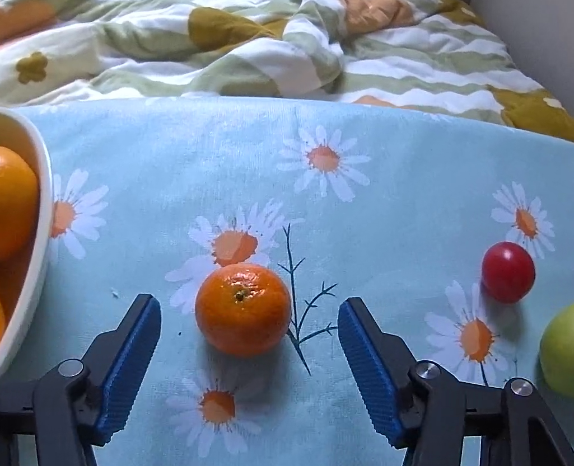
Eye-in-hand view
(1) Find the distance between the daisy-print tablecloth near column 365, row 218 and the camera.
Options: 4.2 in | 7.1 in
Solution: 7.1 in
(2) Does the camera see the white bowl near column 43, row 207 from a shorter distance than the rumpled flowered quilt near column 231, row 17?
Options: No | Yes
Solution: Yes
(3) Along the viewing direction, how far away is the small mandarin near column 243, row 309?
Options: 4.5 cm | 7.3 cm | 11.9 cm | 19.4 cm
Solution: 11.9 cm
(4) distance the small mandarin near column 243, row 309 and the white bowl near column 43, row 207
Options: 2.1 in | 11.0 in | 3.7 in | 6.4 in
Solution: 3.7 in
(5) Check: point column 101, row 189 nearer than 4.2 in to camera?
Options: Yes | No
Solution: No
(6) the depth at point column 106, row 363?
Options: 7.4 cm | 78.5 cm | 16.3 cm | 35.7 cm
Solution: 7.4 cm
